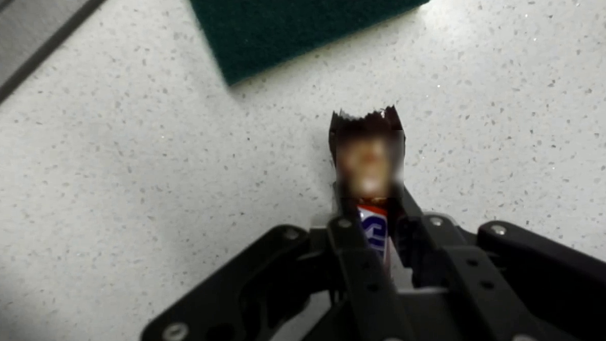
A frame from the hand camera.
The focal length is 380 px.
Q: the camera and point x=432, y=336 less than 1.5 inches apart?
A: no
Q: How far away from the viewer does point x=494, y=193 sit? I need it in inches. Leave out the unit.
A: 8.6
Q: Farther one, point x=269, y=256 or point x=482, y=156?
A: point x=482, y=156
Q: i need the depth for point x=387, y=79
I need it in inches. Leave out the unit.
A: 8.2
Q: how far is point x=269, y=256 from point x=387, y=79 in real life
I need it in inches. Leave out the unit.
A: 5.4
Q: Checking: how far is point x=310, y=59 from my camera right now? I need it in inches. Leave out the unit.
A: 8.2
Q: What is the depth value of point x=179, y=57? I need it in inches. Leave out the unit.
A: 8.3
